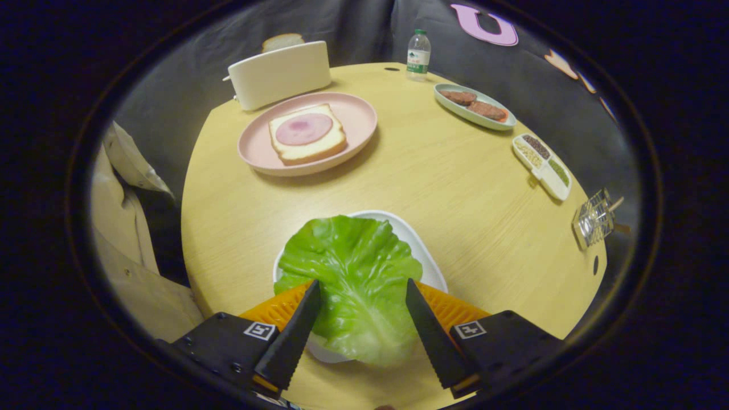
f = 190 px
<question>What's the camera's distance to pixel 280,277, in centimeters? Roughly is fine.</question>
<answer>About 14 cm.</answer>
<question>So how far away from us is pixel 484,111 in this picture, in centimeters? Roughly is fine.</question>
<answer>About 29 cm.</answer>
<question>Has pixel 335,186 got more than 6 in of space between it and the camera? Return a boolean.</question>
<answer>True</answer>
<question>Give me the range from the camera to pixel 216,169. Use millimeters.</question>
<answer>About 227 mm.</answer>
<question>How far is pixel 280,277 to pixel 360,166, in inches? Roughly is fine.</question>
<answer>About 7 in.</answer>
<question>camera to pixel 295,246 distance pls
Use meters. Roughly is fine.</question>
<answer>About 0.15 m.</answer>
